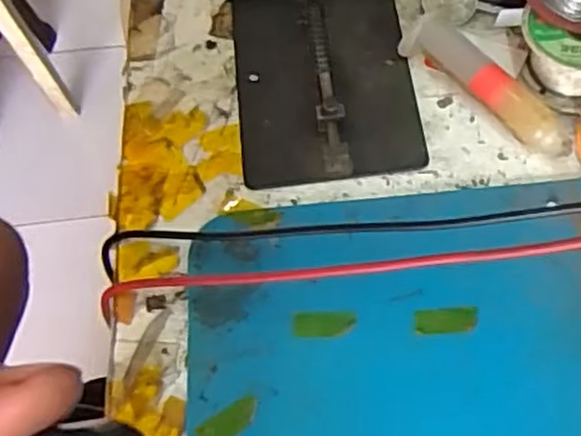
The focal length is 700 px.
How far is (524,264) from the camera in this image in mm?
271

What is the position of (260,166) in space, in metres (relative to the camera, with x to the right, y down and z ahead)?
(-0.012, -0.022, 0.303)

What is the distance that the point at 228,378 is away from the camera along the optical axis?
262 millimetres

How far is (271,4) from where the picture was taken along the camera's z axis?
34.6cm

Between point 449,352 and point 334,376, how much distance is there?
4.4 centimetres

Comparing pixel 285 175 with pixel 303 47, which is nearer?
pixel 285 175

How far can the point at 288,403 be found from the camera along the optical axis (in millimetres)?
256

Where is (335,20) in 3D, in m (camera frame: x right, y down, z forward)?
(0.023, -0.096, 0.337)

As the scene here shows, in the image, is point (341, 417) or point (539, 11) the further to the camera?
point (539, 11)

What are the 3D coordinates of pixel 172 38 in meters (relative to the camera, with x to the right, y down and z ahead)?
(-0.055, -0.086, 0.345)

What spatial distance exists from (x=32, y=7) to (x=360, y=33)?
153.7cm

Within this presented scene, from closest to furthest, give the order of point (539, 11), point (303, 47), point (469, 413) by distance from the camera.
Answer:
point (469, 413), point (539, 11), point (303, 47)

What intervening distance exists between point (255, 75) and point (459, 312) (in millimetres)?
147

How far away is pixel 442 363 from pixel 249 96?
0.150 metres

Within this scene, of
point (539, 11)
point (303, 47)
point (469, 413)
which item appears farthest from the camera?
point (303, 47)

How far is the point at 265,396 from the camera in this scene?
0.847 feet

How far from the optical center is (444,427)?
247 mm

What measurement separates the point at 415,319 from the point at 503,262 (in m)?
0.043

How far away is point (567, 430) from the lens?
0.788ft

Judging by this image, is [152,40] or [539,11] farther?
[152,40]

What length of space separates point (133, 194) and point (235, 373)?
92 mm

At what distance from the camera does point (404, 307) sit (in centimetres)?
26.8

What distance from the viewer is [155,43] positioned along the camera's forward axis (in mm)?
344
